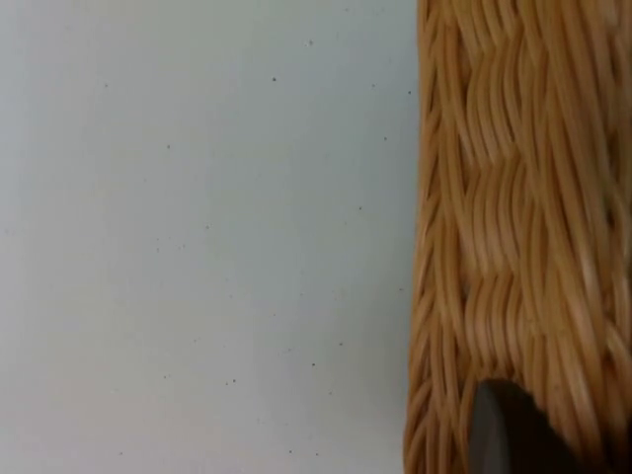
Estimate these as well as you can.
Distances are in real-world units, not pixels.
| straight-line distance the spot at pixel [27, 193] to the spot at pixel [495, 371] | 142 millimetres |
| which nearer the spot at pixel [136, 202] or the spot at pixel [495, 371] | the spot at pixel [495, 371] |
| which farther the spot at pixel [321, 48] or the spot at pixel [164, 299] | the spot at pixel [321, 48] |
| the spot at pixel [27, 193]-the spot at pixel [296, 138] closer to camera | the spot at pixel [27, 193] |
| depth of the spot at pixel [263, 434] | 216 millimetres |
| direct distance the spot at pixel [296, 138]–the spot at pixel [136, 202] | 65 millimetres |
